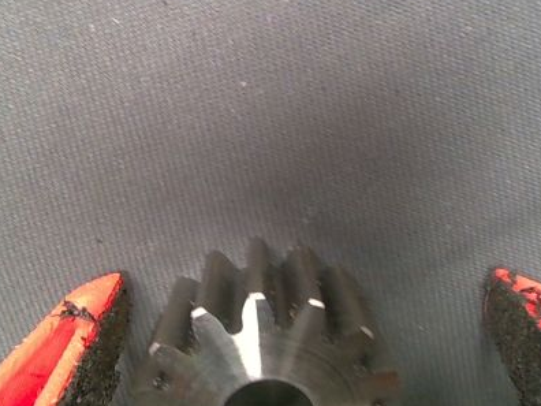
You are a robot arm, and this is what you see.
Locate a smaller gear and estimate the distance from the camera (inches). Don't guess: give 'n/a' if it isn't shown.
(271,405), 3.4 in
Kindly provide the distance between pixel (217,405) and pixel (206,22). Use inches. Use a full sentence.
From pixel (217,405) to pixel (206,22) it is 2.4 in.
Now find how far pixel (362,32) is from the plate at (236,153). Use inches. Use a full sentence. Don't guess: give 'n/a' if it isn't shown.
n/a
